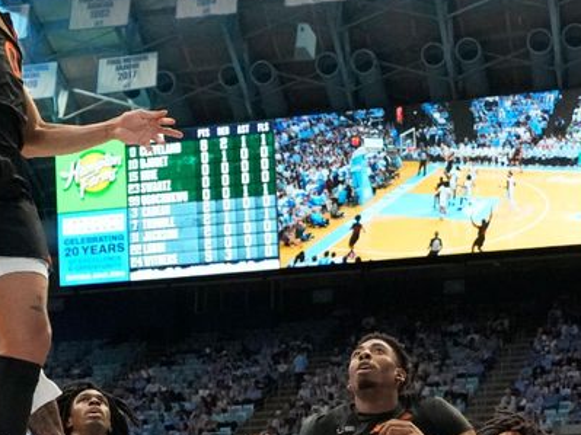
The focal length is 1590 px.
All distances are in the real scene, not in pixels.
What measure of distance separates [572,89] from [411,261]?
4298mm

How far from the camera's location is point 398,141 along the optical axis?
30.0 meters

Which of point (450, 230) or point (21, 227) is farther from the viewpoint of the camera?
point (450, 230)

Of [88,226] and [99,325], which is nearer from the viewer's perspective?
[88,226]

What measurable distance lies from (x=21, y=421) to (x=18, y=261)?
1.70 ft

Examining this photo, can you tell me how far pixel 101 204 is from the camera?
99.7ft

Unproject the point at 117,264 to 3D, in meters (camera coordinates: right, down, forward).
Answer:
(-3.30, 0.89, 30.20)

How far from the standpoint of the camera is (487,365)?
32973mm

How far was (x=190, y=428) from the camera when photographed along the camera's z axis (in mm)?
33188

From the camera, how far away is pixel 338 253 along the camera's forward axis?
2952 cm

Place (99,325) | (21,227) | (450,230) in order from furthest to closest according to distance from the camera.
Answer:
1. (99,325)
2. (450,230)
3. (21,227)

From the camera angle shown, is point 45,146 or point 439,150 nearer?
point 45,146

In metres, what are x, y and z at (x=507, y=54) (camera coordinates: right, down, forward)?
(4.32, -3.25, 31.72)

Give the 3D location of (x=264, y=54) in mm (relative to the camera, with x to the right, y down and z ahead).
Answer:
(-524, -3273, 31768)

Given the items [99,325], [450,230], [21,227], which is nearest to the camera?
[21,227]

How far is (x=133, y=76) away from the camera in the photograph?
95.8 ft

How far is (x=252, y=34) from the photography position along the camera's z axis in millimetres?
30793

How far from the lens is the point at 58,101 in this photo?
30673 mm

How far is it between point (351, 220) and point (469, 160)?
2441mm

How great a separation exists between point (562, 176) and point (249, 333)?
10406 millimetres

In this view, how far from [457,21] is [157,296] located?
11179 mm

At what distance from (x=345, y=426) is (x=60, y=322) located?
32.4m

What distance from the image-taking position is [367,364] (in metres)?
6.96
